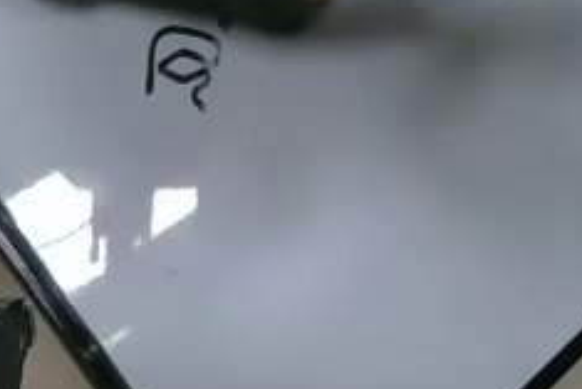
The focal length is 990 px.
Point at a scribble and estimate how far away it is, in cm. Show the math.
Location: (186, 65)
Edge pixels: (149, 54), (210, 73)
Apparent size = √((210 − 149)² + (73 − 54)²) = 64 px
True size ≈ 1.4 cm
Distance = focal length × true size / apparent size = 990 × 1.4 / 64 = 21.7 cm
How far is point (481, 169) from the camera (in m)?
0.233
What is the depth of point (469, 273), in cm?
22.3
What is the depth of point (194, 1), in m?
0.215
